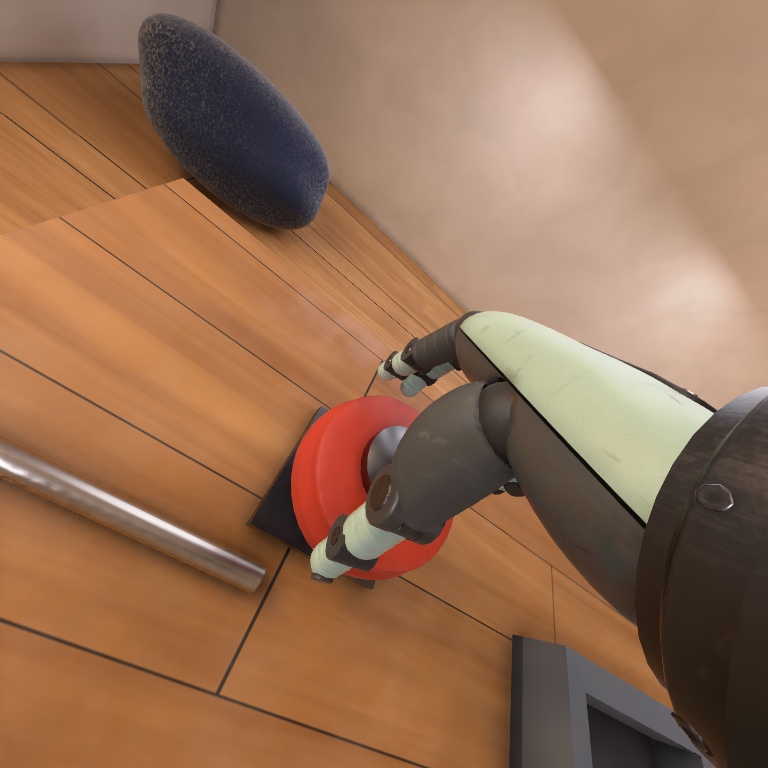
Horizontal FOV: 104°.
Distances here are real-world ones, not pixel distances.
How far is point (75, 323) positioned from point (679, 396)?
310 mm

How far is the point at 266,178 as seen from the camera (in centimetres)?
112.3

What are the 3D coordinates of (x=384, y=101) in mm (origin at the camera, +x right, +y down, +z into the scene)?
(3, -1444, 1511)

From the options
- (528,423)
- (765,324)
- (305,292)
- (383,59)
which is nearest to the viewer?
(528,423)

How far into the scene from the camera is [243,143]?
106.7 centimetres

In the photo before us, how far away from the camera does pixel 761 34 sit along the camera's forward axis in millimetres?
1060

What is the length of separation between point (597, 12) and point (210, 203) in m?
1.791

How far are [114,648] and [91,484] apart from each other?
86mm

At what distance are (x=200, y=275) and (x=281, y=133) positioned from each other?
1185 mm

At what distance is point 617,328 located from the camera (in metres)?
1.926

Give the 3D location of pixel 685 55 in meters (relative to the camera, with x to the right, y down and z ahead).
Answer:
(1.162, -1.266, 1.139)

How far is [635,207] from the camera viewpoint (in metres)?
1.489

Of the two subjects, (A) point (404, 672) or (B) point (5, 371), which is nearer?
(B) point (5, 371)

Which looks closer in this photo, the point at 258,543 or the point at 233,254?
the point at 258,543

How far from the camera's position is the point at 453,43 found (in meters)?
1.303

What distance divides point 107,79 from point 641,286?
2.760 meters

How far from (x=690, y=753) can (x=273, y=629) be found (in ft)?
1.581

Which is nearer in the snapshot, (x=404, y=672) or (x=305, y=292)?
(x=404, y=672)

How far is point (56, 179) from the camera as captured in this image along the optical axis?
36.82 inches

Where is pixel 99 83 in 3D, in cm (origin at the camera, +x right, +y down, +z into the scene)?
(-113.2, -119.6, 117.6)

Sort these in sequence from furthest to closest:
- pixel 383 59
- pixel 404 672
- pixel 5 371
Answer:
pixel 383 59 → pixel 404 672 → pixel 5 371

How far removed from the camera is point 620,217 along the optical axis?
5.034 ft

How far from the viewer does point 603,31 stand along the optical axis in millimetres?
1160
